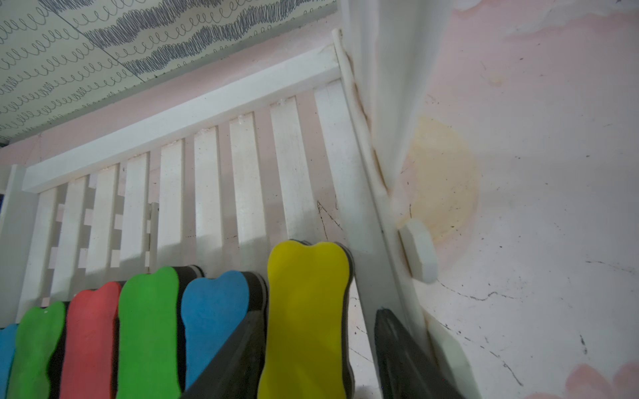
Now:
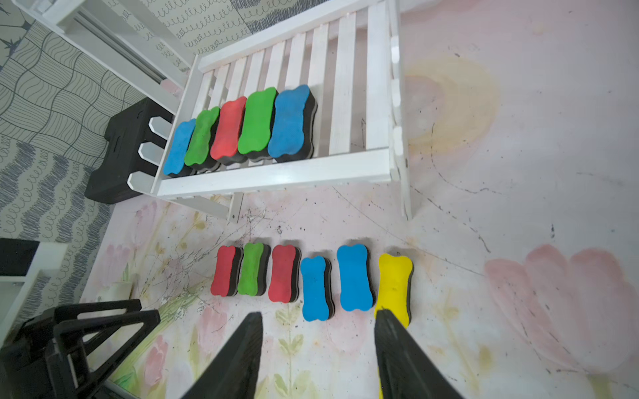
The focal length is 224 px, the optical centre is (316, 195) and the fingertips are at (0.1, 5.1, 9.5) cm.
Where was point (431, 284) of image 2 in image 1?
out of view
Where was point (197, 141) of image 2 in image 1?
[21, 395]
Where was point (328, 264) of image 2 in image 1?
out of view
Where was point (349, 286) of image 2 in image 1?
out of view
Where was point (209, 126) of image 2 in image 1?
[45, 358]
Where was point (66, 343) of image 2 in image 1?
out of view
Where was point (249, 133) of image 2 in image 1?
[134, 388]
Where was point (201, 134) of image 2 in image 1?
[30, 376]
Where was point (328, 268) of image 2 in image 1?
out of view
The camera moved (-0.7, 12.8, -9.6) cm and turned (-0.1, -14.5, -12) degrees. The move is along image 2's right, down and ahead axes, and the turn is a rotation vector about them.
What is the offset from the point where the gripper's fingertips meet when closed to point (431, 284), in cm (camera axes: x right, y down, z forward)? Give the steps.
Match in image 1: out of view, so can't triangulate
Depth ~ 25.0 cm
Right of the camera ~ 12.9 cm
Down from the camera ~ 9.3 cm
Offset = (right, down, depth) - fingertips = (12.9, 9.3, 25.0) - (0.1, 5.1, 9.5) = (12.8, 4.2, 15.5) cm
Between the fingers? no
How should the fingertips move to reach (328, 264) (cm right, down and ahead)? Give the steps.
Match in image 1: out of view, so can't triangulate
Depth ~ 29.5 cm
Right of the camera ~ 1.7 cm
Down from the camera ~ 8.6 cm
Offset = (right, down, depth) - fingertips = (1.7, 8.6, 29.5) - (0.1, 5.1, 9.5) = (1.6, 3.5, 20.0) cm
Between the fingers? no
